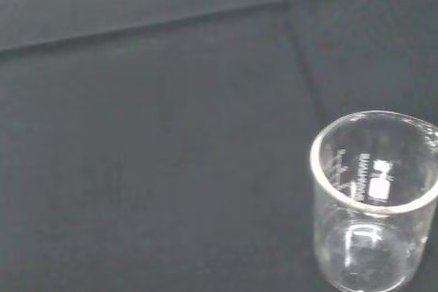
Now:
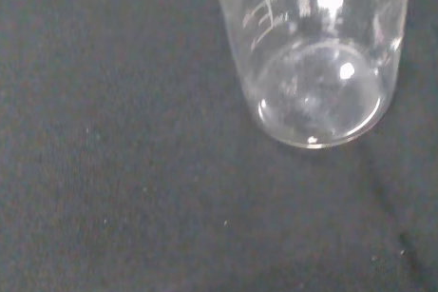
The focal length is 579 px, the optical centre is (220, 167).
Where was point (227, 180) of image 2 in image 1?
out of view
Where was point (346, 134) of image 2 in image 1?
[384, 291]
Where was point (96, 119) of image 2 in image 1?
[205, 255]
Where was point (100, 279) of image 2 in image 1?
out of view
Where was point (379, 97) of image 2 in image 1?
[409, 270]
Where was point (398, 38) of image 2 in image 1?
[425, 237]
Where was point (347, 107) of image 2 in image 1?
[387, 273]
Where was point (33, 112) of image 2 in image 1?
[160, 245]
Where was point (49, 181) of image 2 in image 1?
out of view
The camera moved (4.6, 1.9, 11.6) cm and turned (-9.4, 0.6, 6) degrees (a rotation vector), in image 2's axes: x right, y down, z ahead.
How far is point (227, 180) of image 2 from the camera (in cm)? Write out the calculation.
Same point in image 1: out of view, so can't triangulate
Depth by eye ≈ 23.9 cm
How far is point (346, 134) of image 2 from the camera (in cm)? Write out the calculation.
Same point in image 1: (384, 291)
Lens distortion: small
Corrected for the turn = (384, 291) rotated by (9.4, -0.6, -6) degrees = (381, 177)
Parallax in y = 177 - 134 = 43 px
Pixels from centre = 177 - 167 = 10 px
Depth = (focal length * move down - pixels from centre * move ahead) / parallax = (579 * 1.9 - 10 * 11.6) / 43 = (1100.1 - 116) / 43 = 984.1 / 43 = 22.9 cm
